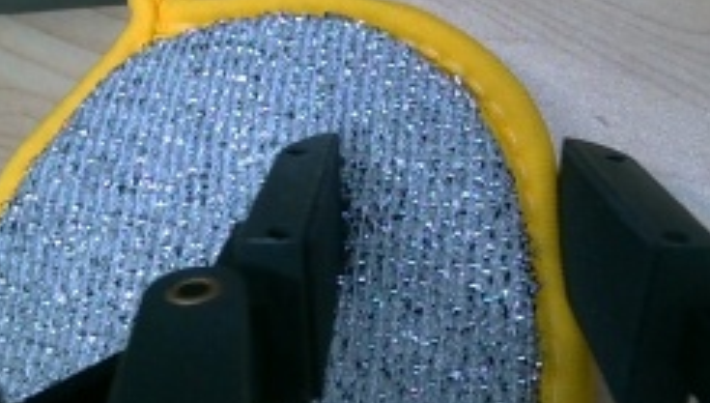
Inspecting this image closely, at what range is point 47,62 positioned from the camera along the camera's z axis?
168mm

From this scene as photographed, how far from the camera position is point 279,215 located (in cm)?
7.3

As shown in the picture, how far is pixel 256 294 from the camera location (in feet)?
0.231

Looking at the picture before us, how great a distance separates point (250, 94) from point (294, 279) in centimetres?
5.5

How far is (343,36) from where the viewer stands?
0.372 feet

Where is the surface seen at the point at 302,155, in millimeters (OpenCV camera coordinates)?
(-7, -6, 87)

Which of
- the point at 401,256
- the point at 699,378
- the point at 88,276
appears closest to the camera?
the point at 699,378

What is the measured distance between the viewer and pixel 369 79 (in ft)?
0.360

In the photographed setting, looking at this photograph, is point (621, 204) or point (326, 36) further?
point (326, 36)

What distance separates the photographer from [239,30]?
0.120 metres

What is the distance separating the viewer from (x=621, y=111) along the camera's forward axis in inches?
4.77

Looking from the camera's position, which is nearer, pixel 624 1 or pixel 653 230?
pixel 653 230

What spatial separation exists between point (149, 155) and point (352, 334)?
0.171 feet

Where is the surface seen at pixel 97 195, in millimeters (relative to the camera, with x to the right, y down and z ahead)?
(-46, -1, 115)

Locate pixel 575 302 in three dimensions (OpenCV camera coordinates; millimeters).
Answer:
(30, 14, 83)

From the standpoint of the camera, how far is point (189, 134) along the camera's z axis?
0.377ft

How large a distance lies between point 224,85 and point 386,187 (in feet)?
0.139

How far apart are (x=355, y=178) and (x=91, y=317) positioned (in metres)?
0.044

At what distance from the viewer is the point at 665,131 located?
0.118 meters

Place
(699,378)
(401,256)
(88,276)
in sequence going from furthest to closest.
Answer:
(88,276) → (401,256) → (699,378)

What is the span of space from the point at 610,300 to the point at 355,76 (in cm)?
5.8

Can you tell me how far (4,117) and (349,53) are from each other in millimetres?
104

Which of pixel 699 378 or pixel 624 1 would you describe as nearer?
pixel 699 378
